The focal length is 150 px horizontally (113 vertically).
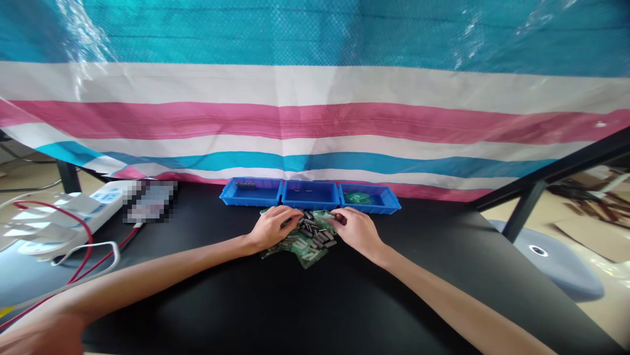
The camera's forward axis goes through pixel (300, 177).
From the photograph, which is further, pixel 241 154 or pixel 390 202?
pixel 390 202

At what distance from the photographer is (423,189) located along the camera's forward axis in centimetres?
46.3

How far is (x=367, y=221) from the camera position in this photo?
293mm

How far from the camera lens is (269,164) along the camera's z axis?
367mm

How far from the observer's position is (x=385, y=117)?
0.272 metres

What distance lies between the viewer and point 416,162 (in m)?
0.367

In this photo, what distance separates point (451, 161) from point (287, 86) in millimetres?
413

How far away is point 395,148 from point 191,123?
39.0 cm

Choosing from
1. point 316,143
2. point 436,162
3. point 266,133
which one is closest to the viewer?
point 266,133

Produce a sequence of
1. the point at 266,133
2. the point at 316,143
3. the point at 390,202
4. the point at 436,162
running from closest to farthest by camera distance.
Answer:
the point at 266,133 → the point at 316,143 → the point at 436,162 → the point at 390,202

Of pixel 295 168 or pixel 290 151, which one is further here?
pixel 295 168

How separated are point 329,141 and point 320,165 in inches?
3.89

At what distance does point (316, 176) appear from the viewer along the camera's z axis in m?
0.431

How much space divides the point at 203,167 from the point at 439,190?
655 mm

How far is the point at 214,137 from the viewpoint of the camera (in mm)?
293

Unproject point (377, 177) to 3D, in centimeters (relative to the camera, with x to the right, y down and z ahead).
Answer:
(22.2, 0.1, 44.1)

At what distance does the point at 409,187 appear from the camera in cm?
46.9

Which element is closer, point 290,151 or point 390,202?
point 290,151

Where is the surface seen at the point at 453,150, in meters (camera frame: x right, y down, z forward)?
(0.319, -0.072, 0.319)

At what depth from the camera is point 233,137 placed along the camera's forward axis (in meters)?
0.293

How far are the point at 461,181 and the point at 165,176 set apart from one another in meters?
0.838

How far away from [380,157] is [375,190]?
0.153m

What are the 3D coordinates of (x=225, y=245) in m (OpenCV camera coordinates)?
(-0.140, 0.171, 0.290)
